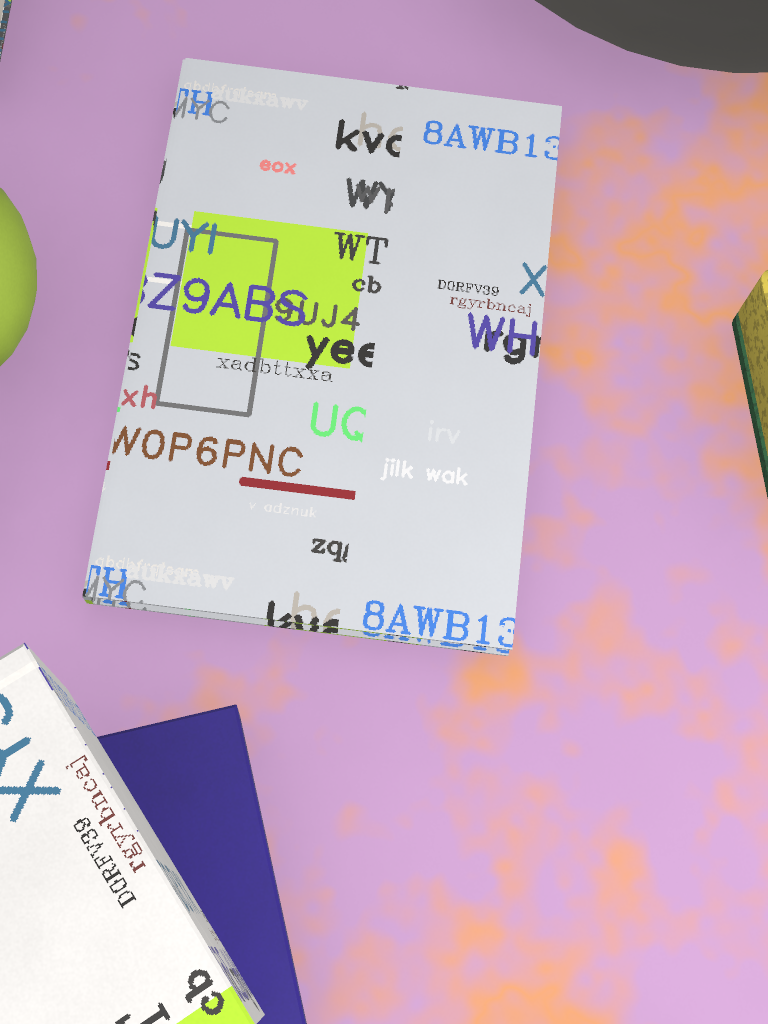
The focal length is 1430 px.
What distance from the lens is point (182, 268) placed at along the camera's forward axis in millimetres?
420

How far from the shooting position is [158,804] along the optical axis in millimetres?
363

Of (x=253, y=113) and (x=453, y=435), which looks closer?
(x=453, y=435)

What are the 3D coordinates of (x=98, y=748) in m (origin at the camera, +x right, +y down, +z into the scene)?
(-0.069, 0.057, 0.344)

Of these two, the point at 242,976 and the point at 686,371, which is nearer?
the point at 242,976

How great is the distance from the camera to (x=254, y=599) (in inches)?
15.41

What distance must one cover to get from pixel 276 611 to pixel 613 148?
18.4cm

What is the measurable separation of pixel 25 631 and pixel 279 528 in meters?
0.08

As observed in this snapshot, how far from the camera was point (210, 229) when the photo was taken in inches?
16.72

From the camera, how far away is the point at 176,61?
1.482 ft

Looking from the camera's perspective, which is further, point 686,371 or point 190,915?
point 686,371

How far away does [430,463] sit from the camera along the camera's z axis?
1.331ft

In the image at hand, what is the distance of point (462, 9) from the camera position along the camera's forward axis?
1.518 feet

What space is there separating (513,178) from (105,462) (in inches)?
5.89

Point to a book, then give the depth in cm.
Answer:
[333,361], 41.4 cm

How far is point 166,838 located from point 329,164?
0.671 ft

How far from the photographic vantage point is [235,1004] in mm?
294

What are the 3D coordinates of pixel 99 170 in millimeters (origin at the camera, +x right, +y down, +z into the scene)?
(-87, -105, 439)
